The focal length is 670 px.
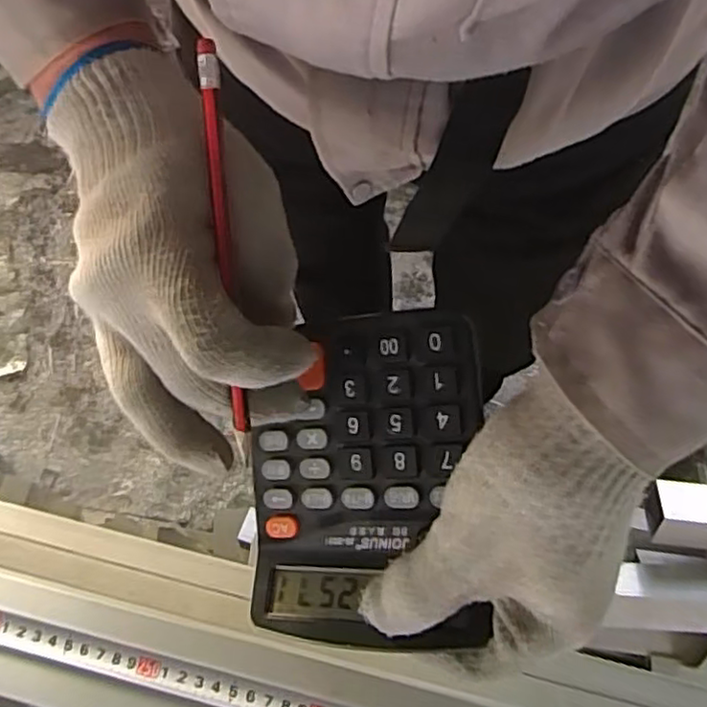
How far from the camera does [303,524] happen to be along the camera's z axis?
32.2 centimetres

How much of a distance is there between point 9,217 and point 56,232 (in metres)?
0.09

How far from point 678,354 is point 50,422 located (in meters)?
1.13

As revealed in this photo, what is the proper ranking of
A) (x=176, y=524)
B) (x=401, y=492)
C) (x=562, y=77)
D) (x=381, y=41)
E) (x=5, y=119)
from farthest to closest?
(x=5, y=119)
(x=176, y=524)
(x=562, y=77)
(x=401, y=492)
(x=381, y=41)

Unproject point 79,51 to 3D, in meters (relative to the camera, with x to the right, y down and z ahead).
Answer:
(-0.111, -0.122, 0.271)

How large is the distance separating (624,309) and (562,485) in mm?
65

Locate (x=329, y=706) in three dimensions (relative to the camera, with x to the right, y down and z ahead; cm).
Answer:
(-1.3, 19.1, 36.4)

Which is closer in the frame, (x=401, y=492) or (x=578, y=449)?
(x=578, y=449)

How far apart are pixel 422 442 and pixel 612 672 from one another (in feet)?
0.86

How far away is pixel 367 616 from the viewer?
28.4cm

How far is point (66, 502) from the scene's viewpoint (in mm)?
1086

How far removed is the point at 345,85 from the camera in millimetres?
327

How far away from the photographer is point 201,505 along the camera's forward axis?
3.560 ft

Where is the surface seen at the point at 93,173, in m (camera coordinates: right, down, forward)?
(-0.106, -0.074, 0.275)

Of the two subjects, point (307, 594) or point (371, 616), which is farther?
point (307, 594)

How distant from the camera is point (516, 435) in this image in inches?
9.59

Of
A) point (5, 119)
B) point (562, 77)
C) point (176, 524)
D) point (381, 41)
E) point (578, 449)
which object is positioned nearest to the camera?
point (381, 41)

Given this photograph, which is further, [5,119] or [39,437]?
[5,119]

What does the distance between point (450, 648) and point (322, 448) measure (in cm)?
10.2

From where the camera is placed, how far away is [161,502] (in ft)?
3.58

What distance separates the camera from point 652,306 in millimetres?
230

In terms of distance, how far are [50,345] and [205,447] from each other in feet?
3.39

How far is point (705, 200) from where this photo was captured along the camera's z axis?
0.22 meters
